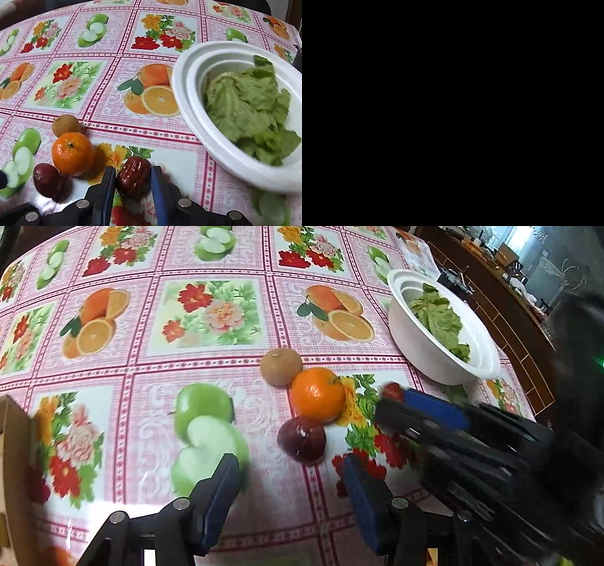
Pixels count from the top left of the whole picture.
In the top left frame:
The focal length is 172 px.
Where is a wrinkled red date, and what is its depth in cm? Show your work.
Position in the image: (133, 178)
Opposite edges: (130, 199), (137, 155)
Size in pixels = sqrt((137 - 130)^2 + (199 - 155)^2) = 45 px
Physical size ≈ 3.2 cm
Depth = focal length * physical size / size in pixels = 172 * 3.2 / 45 = 12.2 cm
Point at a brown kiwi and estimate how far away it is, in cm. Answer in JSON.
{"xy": [66, 125], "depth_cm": 14.3}
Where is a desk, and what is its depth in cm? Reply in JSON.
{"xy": [77, 27], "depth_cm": 26.7}
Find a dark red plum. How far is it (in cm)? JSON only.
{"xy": [47, 178], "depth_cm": 11.7}
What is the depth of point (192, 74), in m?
0.115
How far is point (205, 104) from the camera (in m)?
0.118
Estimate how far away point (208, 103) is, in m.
0.117
